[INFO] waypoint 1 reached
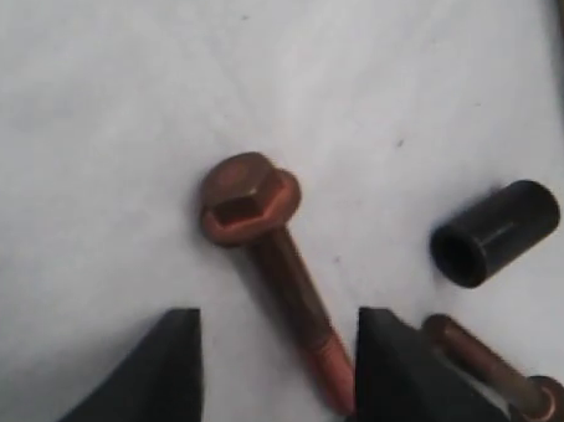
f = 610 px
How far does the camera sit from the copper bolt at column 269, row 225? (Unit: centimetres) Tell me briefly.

I'd estimate 10.4 centimetres.

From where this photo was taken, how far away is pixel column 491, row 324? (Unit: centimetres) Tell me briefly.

I'd say 17.4 centimetres.

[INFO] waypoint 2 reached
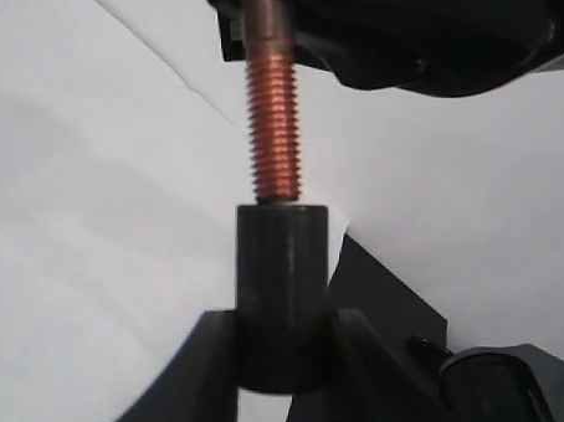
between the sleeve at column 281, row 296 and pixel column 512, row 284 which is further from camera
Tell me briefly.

It's pixel column 512, row 284.

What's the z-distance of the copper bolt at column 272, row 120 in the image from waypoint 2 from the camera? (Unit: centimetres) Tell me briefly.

Depth: 11.0 centimetres.

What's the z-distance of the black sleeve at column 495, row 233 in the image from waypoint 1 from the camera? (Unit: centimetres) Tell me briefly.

Close to 14.6 centimetres.

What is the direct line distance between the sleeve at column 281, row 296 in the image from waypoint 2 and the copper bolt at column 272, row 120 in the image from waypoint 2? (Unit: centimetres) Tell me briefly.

Around 3.2 centimetres.

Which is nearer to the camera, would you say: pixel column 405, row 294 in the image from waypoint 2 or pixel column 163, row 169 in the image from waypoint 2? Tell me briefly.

Pixel column 163, row 169 in the image from waypoint 2 is nearer the lens.

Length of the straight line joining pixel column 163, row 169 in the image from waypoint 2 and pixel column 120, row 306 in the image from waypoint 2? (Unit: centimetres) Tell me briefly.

Looks like 18.1 centimetres.

